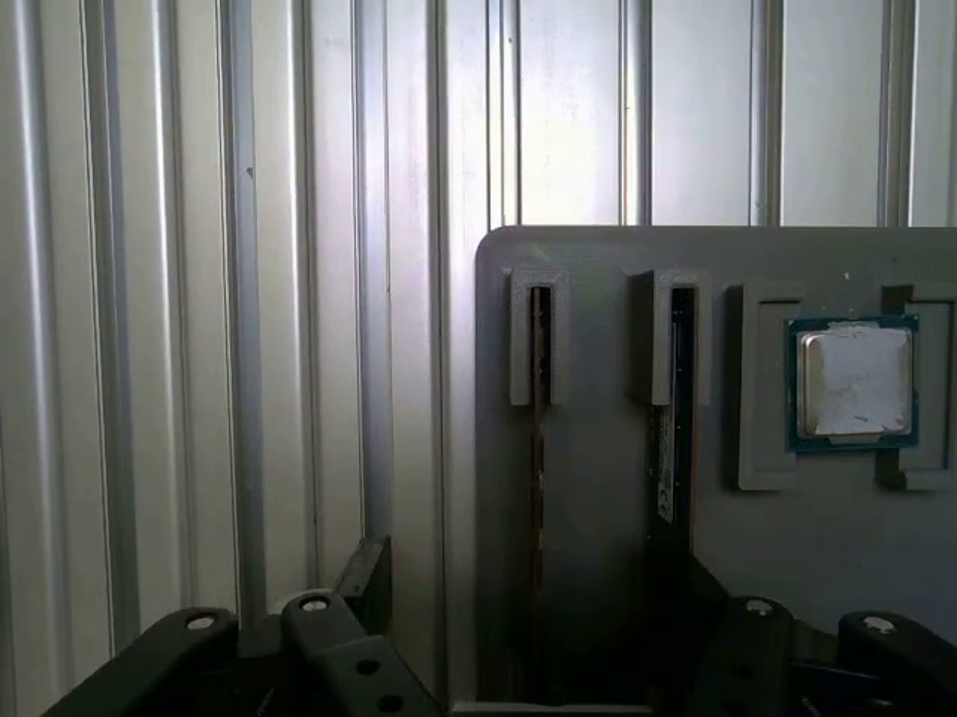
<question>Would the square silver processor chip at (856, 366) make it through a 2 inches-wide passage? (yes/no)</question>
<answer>Yes</answer>
